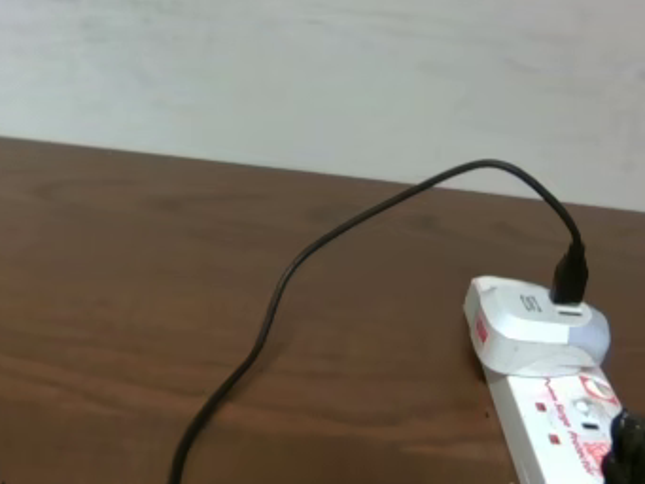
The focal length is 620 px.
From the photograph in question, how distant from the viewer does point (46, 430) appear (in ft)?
0.98

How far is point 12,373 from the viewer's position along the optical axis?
0.33 metres

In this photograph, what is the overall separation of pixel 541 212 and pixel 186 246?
339 millimetres

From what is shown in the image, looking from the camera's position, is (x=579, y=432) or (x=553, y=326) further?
(x=553, y=326)

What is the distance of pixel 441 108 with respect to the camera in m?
0.59

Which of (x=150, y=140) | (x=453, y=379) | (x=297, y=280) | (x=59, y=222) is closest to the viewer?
(x=453, y=379)

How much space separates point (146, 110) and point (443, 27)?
0.29 m

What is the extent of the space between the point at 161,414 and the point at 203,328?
0.08 meters

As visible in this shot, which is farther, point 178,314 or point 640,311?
point 640,311

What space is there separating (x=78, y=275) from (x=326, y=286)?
0.575ft

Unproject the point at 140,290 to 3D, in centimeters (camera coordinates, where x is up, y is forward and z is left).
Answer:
(-3.3, 41.3, 12.5)

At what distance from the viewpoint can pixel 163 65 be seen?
57.5 centimetres

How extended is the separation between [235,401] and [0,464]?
0.12 m

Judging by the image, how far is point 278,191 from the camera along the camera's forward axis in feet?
1.88

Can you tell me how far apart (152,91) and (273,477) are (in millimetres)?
418

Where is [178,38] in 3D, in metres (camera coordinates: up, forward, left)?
(0.186, 0.564, 0.132)

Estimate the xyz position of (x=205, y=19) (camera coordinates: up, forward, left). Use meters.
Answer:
(0.200, 0.556, 0.106)

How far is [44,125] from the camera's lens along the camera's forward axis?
1.990 feet

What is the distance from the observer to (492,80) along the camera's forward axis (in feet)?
1.91

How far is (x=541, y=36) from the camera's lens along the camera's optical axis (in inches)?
22.15

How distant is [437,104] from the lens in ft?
1.94

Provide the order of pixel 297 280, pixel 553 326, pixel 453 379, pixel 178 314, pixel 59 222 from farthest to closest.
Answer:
pixel 59 222 > pixel 297 280 > pixel 178 314 > pixel 453 379 > pixel 553 326

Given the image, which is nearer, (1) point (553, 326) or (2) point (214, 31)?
(1) point (553, 326)
